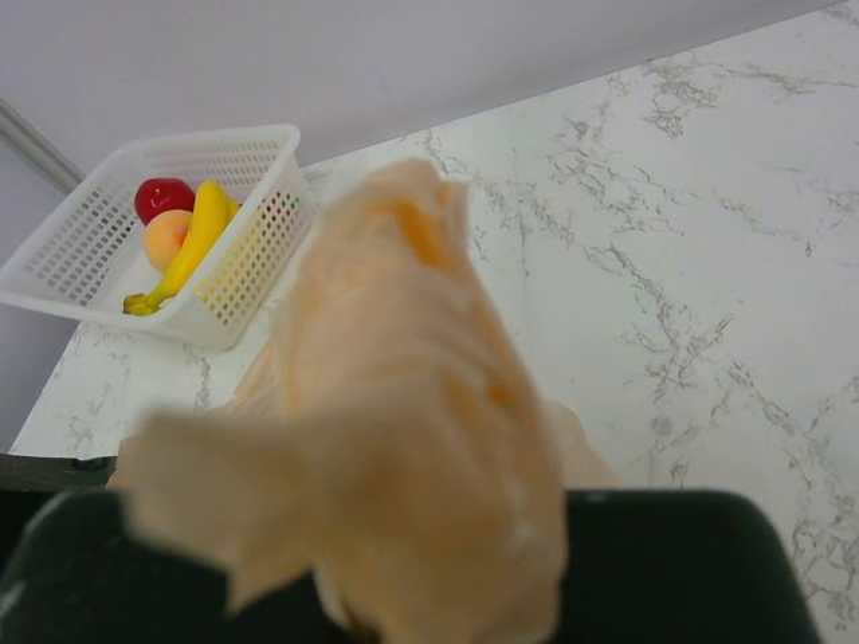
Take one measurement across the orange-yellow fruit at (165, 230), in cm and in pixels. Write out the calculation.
Physical size: about 6.5 cm
Endpoints: (150, 262), (177, 209)
Size in the image = sqrt((177 - 150)^2 + (262 - 209)^2) = 59 px
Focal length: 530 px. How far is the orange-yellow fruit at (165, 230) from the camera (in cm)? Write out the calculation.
Depth = focal length * physical size / size in the image = 530 * 6.5 / 59 = 58.4 cm
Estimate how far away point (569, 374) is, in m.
0.385
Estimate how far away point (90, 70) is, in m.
0.630
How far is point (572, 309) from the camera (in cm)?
41.7
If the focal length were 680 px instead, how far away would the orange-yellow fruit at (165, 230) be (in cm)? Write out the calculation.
Depth = focal length * physical size / size in the image = 680 * 6.5 / 59 = 74.9 cm
